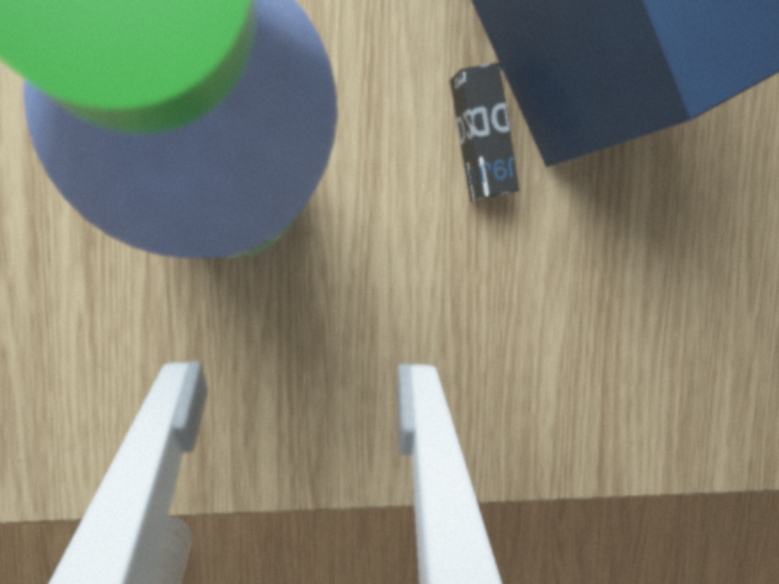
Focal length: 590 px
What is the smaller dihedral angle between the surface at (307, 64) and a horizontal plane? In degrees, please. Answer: ~66°
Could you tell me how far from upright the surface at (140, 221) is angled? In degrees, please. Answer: ~24°
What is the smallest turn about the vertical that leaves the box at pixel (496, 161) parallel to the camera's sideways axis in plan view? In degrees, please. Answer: ~79°
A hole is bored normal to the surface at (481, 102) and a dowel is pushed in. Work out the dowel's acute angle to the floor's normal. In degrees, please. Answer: ~0°
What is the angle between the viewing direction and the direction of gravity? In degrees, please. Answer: ~12°
